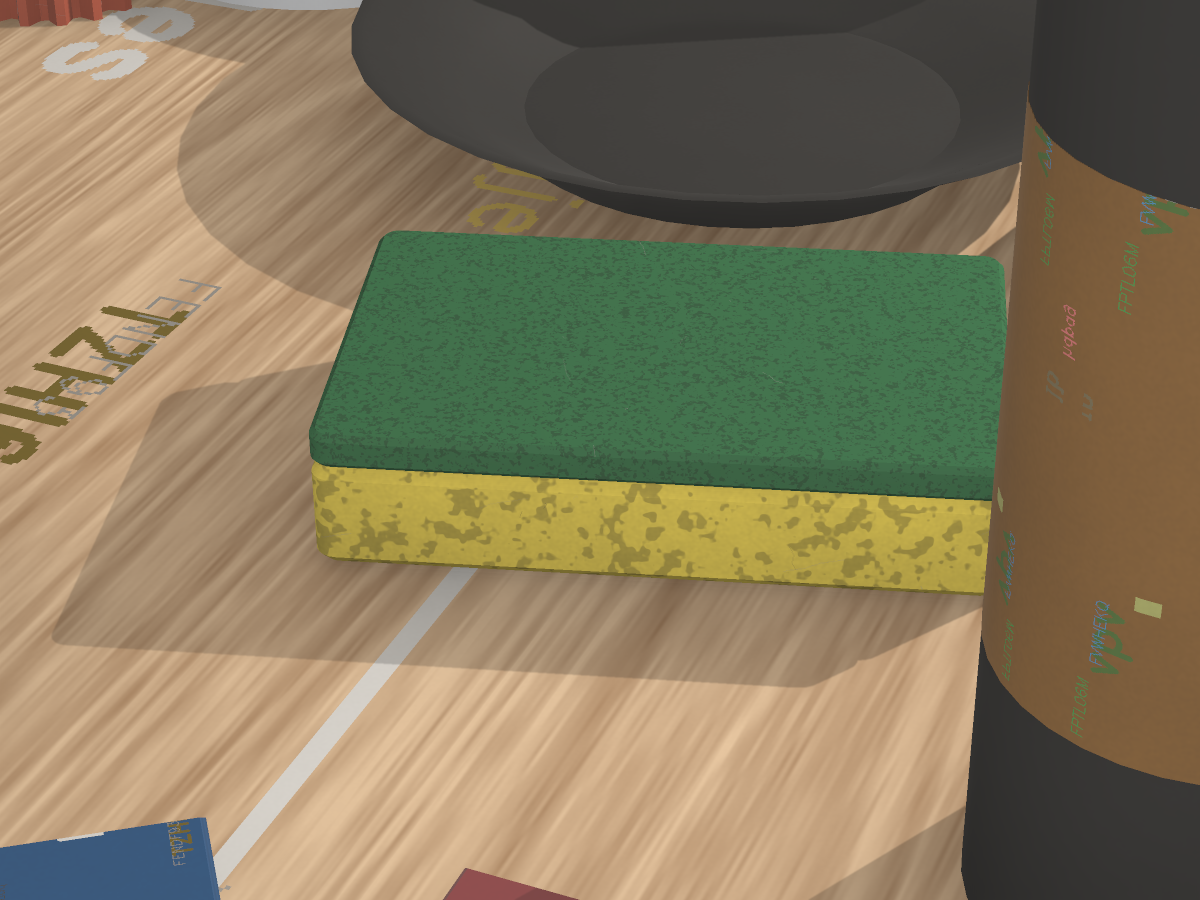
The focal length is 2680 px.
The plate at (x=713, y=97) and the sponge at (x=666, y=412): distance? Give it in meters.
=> 0.166 metres
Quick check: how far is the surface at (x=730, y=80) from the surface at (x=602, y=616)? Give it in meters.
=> 0.195 metres
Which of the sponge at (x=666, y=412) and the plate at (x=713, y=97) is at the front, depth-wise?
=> the sponge
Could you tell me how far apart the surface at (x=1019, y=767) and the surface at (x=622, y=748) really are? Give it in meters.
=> 0.073 metres
